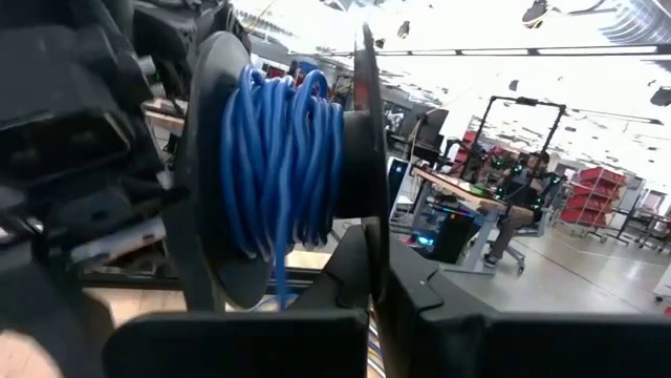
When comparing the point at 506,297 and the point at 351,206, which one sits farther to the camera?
the point at 506,297

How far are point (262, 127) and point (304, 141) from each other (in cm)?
1.4

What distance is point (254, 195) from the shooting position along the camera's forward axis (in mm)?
106

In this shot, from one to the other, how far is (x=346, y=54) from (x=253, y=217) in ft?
17.717

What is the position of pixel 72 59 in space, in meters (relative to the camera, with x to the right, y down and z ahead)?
(-0.092, -0.044, 0.116)

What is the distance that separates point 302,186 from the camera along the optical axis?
0.353 feet

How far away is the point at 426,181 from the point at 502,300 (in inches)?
51.80

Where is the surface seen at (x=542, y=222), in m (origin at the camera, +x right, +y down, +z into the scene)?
(2.111, 0.375, 3.386)

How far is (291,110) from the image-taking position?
110mm

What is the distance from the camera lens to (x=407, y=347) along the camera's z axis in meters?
0.065

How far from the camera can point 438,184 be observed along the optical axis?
3155 millimetres

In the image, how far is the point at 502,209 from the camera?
9.318 feet

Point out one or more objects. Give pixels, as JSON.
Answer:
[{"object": "thin blue cord", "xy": [281, 148]}]

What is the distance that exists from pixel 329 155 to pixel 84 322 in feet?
0.362

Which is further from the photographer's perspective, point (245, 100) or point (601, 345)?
point (245, 100)

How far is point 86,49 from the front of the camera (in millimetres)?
119

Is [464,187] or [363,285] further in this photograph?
[464,187]

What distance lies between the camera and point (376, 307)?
8.5 cm
